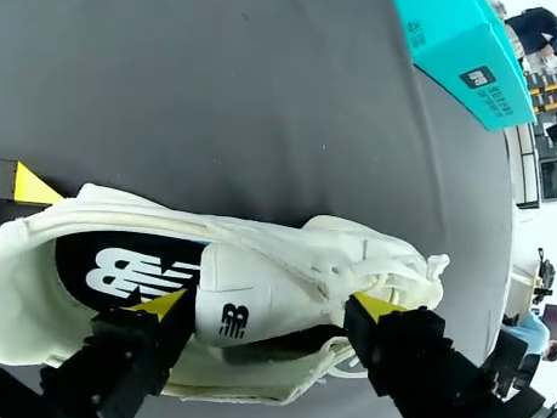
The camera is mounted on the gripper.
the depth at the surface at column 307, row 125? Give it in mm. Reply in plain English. From the viewpoint of this photo, the surface at column 307, row 125 is 202 mm away.
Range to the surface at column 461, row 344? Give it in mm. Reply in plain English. From the lens, the surface at column 461, row 344 is about 365 mm away.
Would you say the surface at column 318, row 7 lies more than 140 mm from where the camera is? yes
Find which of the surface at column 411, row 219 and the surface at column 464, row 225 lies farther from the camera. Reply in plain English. Ranking the surface at column 411, row 219 and the surface at column 464, row 225 by depth, the farther comes out as the surface at column 464, row 225.
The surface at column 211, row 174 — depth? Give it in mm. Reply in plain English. The camera depth at the surface at column 211, row 174 is 168 mm.
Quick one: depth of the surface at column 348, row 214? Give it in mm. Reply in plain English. The camera sees the surface at column 348, row 214 at a depth of 219 mm.
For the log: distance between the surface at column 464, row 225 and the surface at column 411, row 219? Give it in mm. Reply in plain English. The surface at column 464, row 225 and the surface at column 411, row 219 are 167 mm apart.
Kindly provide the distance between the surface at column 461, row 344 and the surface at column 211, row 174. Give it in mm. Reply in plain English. The surface at column 211, row 174 lies at a distance from the surface at column 461, row 344 of about 553 mm.
